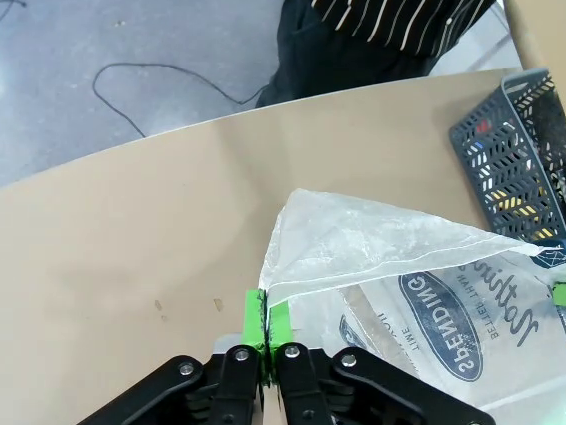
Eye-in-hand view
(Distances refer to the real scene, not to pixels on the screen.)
If I drew a straight line from pixel (260, 260) to pixel (95, 223), how long would it be? Roughly is fine. Use a full sentence.
Answer: The distance separating pixel (260, 260) and pixel (95, 223) is roughly 17cm.
Work out how far pixel (388, 200) is from the camera's viewpoint. Roughly is fine. Use a full sentence.
Answer: Pixel (388, 200) has a depth from the camera of 42cm.
Judge whether pixel (260, 260) lies more than 30cm away from the camera.
Answer: Yes
For pixel (205, 146) and pixel (394, 140), which is farther from the camera? Use a full sentence.
Answer: Of pixel (205, 146) and pixel (394, 140), the one sitting further away is pixel (394, 140).
Give the depth of pixel (95, 223) relative to the camera. Roughly is fine. Use a full sentence.
Answer: The picture puts pixel (95, 223) at a depth of 33cm.
depth from camera for pixel (87, 139)
Roughly is fine. Use a full sentence.
Answer: The camera's distance to pixel (87, 139) comes out to 124cm.
So how far away from us is pixel (140, 329) in this picture? Roughly is fine. Use a full sentence.
Answer: From the viewpoint of this photo, pixel (140, 329) is 32cm away.
